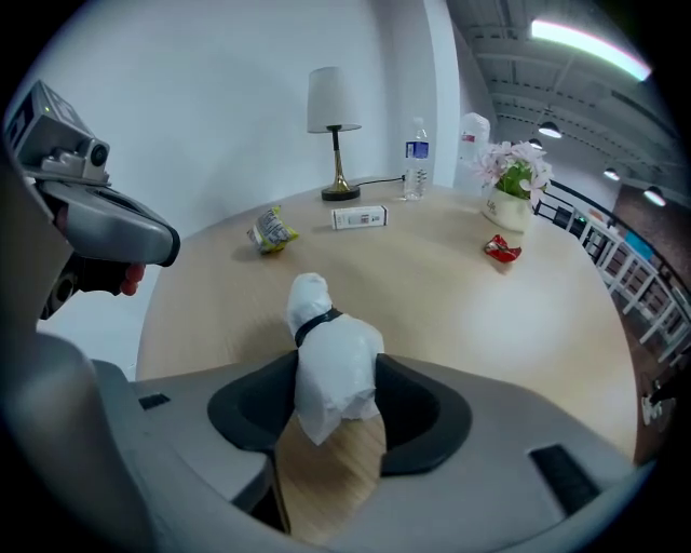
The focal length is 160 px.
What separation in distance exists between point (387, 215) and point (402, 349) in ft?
0.806

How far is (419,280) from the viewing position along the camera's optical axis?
0.597 feet

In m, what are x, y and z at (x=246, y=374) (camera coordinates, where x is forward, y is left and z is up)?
(0.059, 0.042, -0.044)

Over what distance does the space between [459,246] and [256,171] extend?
0.656 metres

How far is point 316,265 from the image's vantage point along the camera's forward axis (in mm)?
221

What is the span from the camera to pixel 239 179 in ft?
1.533

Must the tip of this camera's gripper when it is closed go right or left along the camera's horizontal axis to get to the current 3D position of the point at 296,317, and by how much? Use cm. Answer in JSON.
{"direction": "left", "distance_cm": 2.3}

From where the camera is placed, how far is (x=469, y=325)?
128 mm

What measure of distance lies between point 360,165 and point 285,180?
1.419ft

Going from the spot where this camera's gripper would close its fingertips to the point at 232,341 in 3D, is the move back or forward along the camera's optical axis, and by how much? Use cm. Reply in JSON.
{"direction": "forward", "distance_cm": 3.1}

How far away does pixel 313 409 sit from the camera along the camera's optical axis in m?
0.072

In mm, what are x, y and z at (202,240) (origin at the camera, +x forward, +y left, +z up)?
(369, 391, 98)

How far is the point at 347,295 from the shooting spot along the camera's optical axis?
174 millimetres

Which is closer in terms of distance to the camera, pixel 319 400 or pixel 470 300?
pixel 319 400

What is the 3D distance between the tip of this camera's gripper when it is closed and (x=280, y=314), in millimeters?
80

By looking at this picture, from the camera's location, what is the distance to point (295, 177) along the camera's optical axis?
598 millimetres

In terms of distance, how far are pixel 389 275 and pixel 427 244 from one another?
10.5 cm

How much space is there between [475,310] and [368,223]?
228mm

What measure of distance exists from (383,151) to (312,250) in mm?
958

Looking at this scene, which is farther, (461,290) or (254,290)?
(254,290)

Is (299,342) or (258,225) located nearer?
(299,342)

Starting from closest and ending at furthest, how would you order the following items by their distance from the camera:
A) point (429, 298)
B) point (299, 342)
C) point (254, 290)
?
point (299, 342) → point (429, 298) → point (254, 290)

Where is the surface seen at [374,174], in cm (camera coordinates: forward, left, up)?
(86.5, -19.1, 59.9)

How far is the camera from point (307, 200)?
20.17 inches

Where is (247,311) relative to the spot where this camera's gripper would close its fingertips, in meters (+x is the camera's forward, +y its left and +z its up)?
(0.061, 0.100, 0.012)

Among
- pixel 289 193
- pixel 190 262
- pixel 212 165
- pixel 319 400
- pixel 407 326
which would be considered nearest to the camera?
pixel 319 400

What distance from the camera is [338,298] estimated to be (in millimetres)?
172
